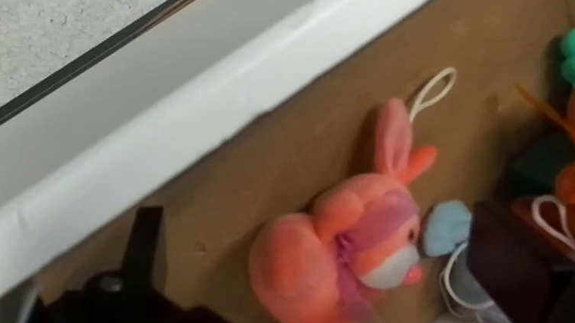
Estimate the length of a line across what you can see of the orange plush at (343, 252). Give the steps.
True size ≈ 8.0 cm
Opposite edges: (277, 319), (435, 159)
Size in the image = √((435 − 277)² + (319 − 159)²) = 225 px
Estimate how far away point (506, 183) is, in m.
0.223
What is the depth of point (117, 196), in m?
0.098
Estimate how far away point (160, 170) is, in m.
0.100
